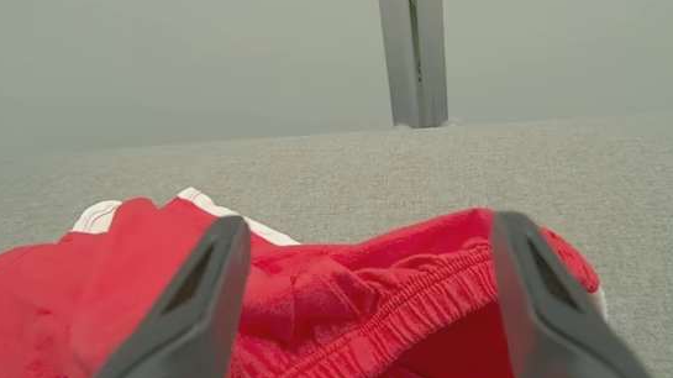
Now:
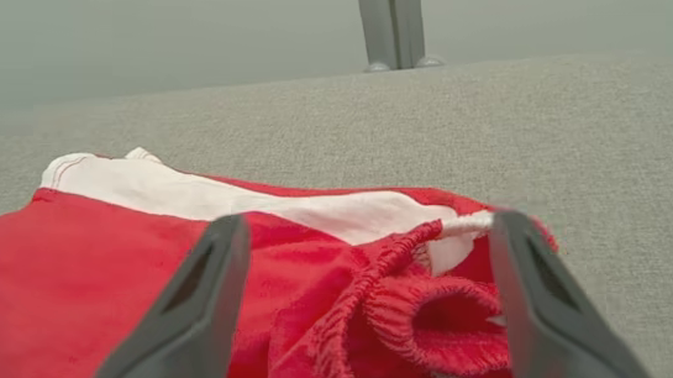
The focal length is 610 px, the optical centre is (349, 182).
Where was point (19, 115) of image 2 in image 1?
[69, 158]
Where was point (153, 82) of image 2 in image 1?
[186, 136]
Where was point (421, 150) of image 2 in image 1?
[458, 196]
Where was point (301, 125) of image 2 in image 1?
[342, 172]
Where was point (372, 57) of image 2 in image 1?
[397, 119]
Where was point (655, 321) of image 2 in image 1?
out of view
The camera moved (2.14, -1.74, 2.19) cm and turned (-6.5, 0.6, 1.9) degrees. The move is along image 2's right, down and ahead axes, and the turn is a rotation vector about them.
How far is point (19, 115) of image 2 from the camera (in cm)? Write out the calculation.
In image 1: (69, 158)
Lens distortion: small
Without the rotation = (69, 158) rotated by (6.5, -0.6, -1.9) degrees = (57, 97)
Parallax in x = 57 - 19 = 38 px
Pixels from centre = 57 - 349 = -292 px
Depth = (focal length · move right - pixels from centre · move ahead) / parallax = (610 · 2.14 - (-292) · 2.19) / 38 = (1305.4 - (-639.48)) / 38 = 1944.88 / 38 = 51.2 cm
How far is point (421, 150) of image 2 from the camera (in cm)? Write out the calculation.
In image 1: (458, 196)
Lens distortion: small
Without the rotation = (458, 196) rotated by (6.5, -0.6, -1.9) degrees = (451, 123)
Parallax in x = 451 - 421 = 30 px
Pixels from centre = 451 - 349 = 102 px
Depth = (focal length · move right - pixels from centre · move ahead) / parallax = (610 · 2.14 - 102 · 2.19) / 30 = (1305.4 - 223.38) / 30 = 1082.02 / 30 = 36.1 cm
